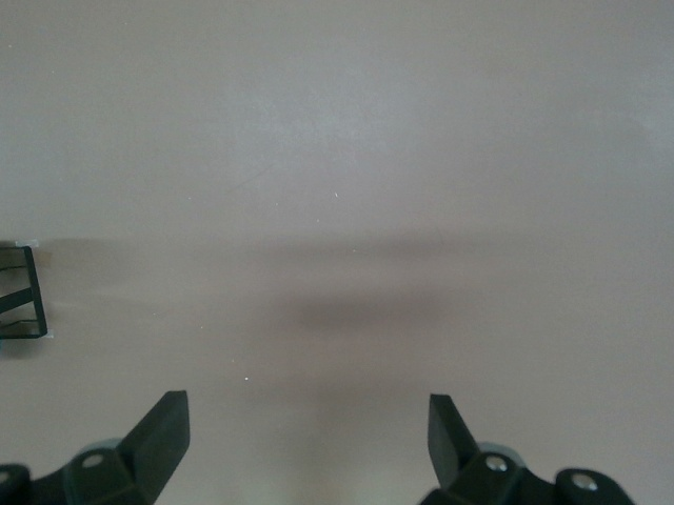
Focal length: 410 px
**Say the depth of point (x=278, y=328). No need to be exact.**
58 cm

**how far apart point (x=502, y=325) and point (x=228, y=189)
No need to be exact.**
43 cm

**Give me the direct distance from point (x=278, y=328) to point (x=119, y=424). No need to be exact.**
29 cm

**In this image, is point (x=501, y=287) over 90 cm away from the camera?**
No

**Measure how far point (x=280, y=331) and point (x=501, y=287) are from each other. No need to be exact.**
32 cm

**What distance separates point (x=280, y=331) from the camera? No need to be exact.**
58 cm

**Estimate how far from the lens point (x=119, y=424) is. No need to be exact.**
61 cm

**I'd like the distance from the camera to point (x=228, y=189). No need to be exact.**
55 cm

